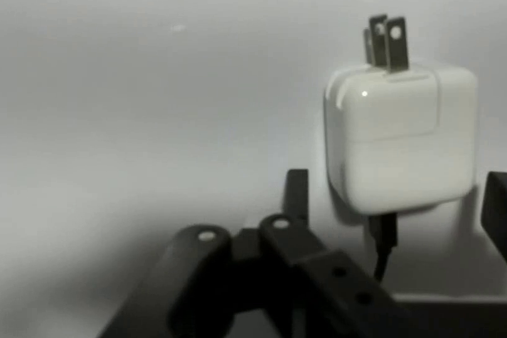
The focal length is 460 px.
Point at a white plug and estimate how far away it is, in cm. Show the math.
Pixel: (400, 105)
Edges: (398, 18), (403, 209)
Apparent size = √((403 − 398)² + (209 − 18)²) = 191 px
Actual size ≈ 6.1 cm
Distance = focal length × actual size / apparent size = 460 × 6.1 / 191 = 14.7 cm
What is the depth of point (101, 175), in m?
0.15
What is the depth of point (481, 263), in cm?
20.2
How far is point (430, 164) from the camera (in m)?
0.15
